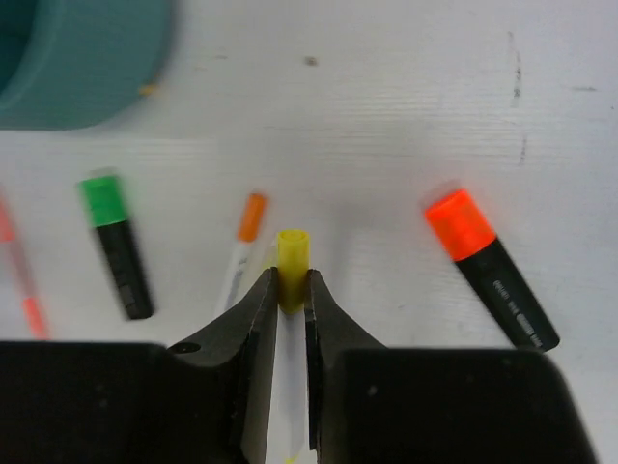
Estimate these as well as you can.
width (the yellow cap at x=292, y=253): 1.1 cm
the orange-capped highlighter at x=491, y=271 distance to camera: 19.9 cm
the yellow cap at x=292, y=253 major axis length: 3.3 cm
